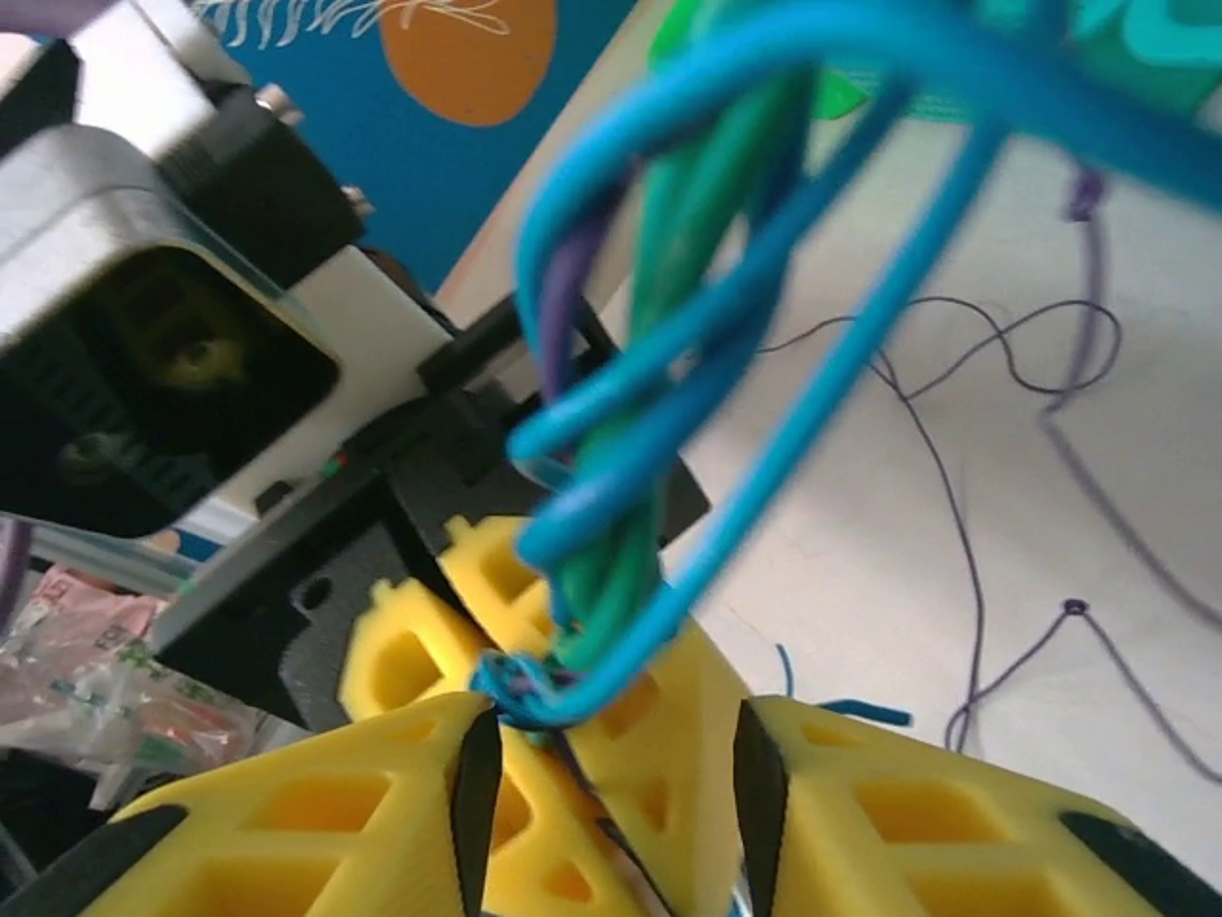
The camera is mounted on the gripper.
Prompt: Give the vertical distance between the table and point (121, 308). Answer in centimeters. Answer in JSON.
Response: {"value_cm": 30}

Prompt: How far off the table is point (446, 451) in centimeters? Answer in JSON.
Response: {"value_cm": 25}

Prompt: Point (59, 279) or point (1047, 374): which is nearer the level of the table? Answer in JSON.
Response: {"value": "point (1047, 374)"}

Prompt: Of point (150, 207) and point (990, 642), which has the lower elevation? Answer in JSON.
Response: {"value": "point (990, 642)"}

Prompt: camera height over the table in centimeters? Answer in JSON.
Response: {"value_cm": 30}

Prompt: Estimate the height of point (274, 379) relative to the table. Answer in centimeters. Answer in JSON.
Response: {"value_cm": 28}

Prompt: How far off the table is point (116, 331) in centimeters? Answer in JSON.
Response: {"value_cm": 30}

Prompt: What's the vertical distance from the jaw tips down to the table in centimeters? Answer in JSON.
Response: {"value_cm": 23}

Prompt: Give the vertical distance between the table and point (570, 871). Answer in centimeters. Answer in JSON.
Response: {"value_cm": 23}

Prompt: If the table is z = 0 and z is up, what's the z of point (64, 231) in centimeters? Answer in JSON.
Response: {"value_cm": 31}

